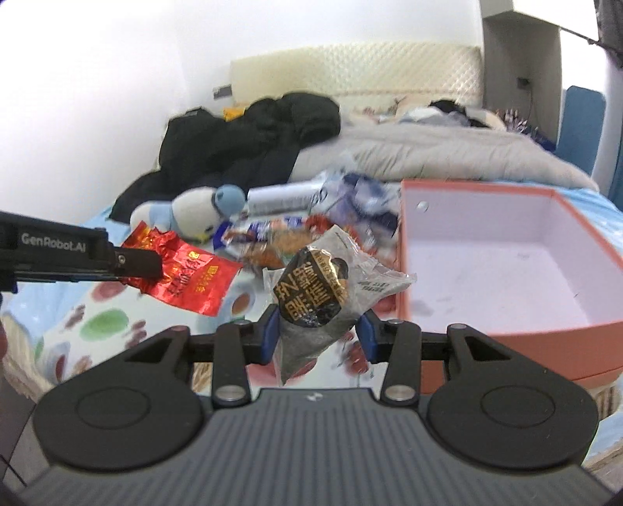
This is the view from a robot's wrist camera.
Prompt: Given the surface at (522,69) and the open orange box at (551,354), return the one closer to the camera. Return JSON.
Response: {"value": "open orange box at (551,354)"}

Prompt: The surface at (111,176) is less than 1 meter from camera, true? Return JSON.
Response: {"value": false}

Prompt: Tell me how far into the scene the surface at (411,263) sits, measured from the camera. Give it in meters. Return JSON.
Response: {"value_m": 0.46}

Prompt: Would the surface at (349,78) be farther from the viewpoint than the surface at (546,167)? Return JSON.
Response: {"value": true}

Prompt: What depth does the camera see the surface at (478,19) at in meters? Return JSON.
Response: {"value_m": 1.33}

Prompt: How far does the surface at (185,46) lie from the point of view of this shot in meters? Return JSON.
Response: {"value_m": 1.79}

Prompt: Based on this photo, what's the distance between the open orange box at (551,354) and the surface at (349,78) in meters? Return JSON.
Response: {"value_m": 1.95}

